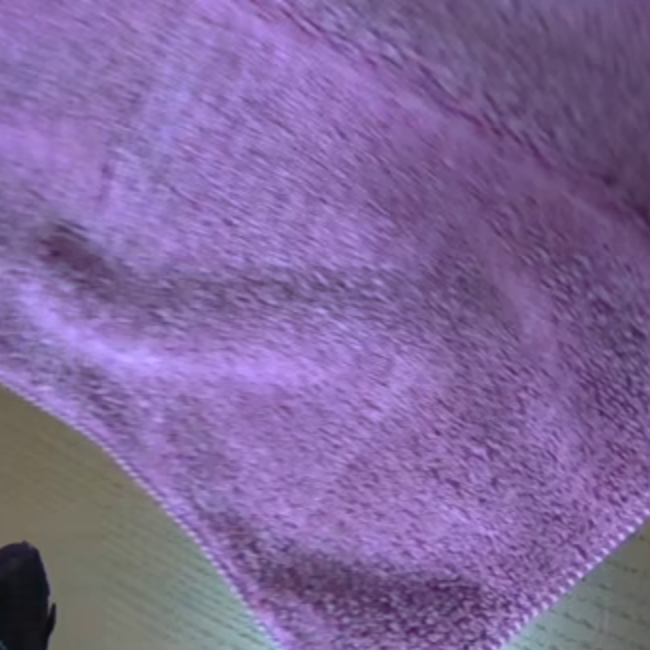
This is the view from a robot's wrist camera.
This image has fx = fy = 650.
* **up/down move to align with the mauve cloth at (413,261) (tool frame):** Up by 2.6 cm
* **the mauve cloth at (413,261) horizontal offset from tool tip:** Right by 1.5 cm
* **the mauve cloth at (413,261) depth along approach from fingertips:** 8.5 cm
